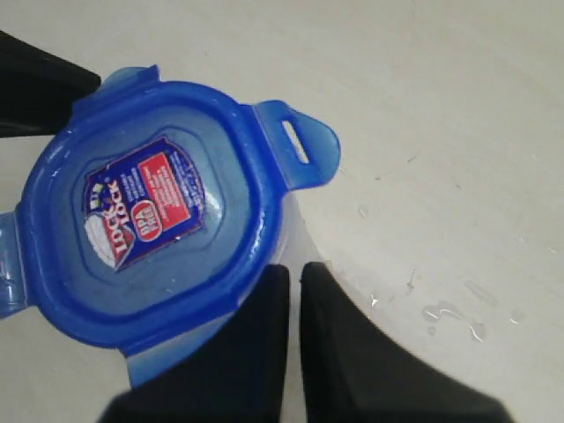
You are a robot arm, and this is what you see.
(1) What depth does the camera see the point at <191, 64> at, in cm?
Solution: Approximately 38.7 centimeters.
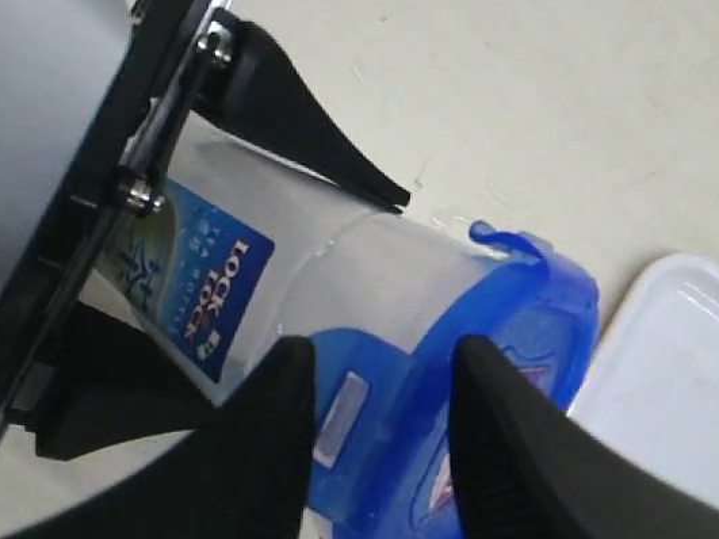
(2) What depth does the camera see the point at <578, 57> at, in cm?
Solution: Approximately 30.6 centimeters.
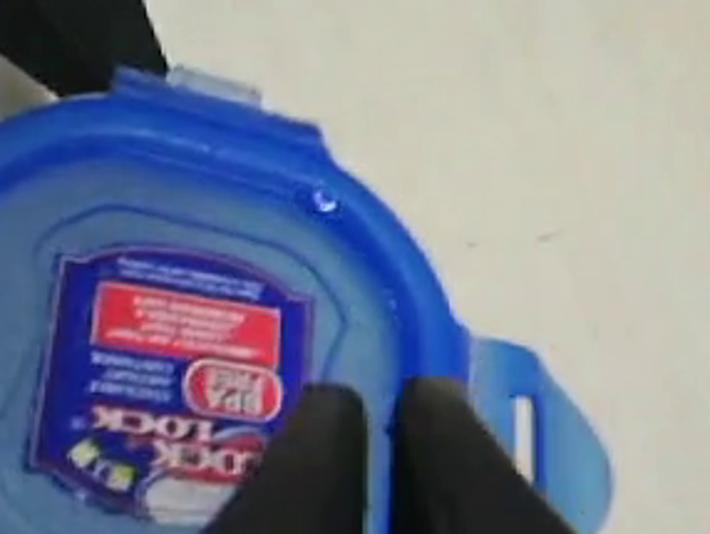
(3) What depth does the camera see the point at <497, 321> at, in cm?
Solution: Approximately 38.5 centimeters.
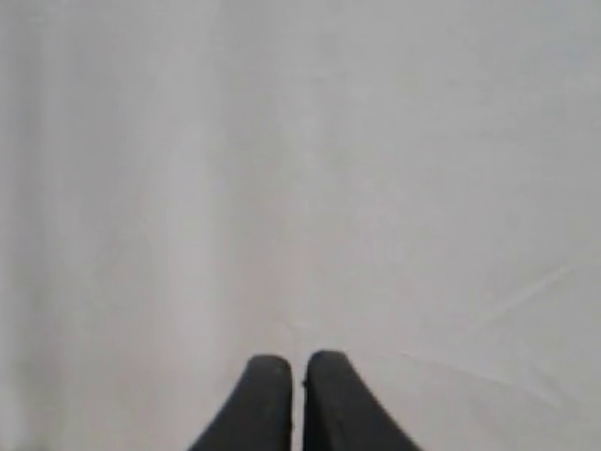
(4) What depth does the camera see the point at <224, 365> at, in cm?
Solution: Approximately 82.3 centimeters.
